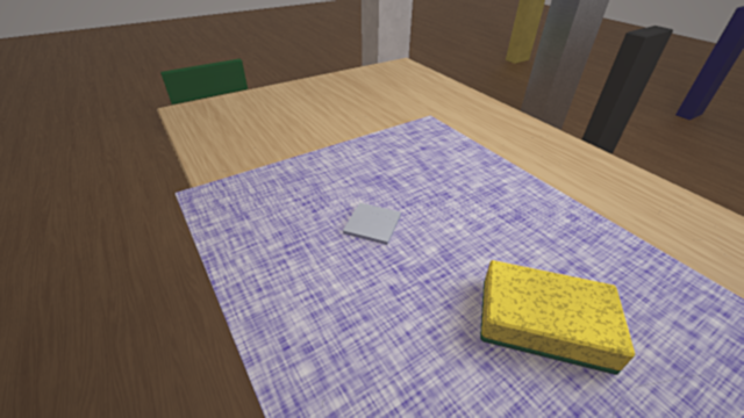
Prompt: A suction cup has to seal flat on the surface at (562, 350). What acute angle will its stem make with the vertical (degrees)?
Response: 89°

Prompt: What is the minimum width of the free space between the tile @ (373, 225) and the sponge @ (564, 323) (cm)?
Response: 9.9 cm

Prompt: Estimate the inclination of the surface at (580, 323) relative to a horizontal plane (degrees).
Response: 0°

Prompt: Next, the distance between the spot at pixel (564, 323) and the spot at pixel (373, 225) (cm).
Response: 19.6 cm

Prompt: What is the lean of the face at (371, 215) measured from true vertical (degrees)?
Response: 90°

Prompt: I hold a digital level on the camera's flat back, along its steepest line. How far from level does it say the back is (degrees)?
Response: 50°

